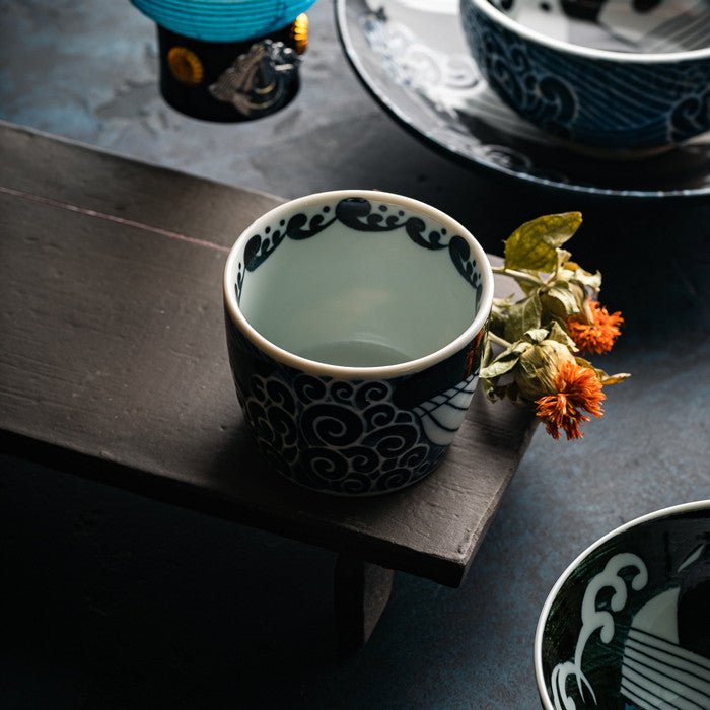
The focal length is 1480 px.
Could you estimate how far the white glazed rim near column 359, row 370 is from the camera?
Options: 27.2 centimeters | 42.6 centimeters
42.6 centimeters
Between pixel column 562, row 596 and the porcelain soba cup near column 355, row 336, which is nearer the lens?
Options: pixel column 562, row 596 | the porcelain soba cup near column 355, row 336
pixel column 562, row 596
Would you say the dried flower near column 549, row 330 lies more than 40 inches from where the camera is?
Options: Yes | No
No
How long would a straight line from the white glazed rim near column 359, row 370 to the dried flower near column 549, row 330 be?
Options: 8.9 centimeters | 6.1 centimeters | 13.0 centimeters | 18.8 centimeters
8.9 centimeters
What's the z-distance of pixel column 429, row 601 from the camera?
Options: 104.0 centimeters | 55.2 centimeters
55.2 centimeters
